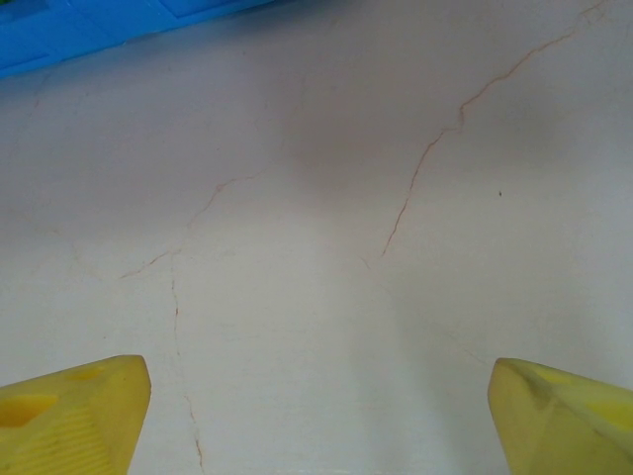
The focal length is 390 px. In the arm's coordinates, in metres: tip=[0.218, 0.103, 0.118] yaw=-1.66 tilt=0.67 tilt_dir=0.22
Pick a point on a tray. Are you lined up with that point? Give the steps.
Tray: at (79, 30)
Where the gripper would land if lowered vertically: (368, 338)
Gap right in the image ≈ -0.156 m
Gap up in the image ≈ 0.171 m
Image right, in the arm's axes = (cos(yaw), sin(yaw)) = (cos(-1.66), sin(-1.66)) = (-0.089, -0.996)
Image up, in the arm's axes = (-sin(yaw), cos(yaw)) = (0.996, -0.089)
Move = gap right × image right + gap up × image up = -0.156 × (-0.089, -0.996) + 0.171 × (0.996, -0.089) = (0.184, 0.140) m
New position = tip + move = (0.218, 0.103) + (0.184, 0.140) = (0.402, 0.243) m
Distance to move = √(0.184² + 0.140²) = 0.231 m
Lined up (within 0.02 m)? 0.231 ≥ 0.02, so no
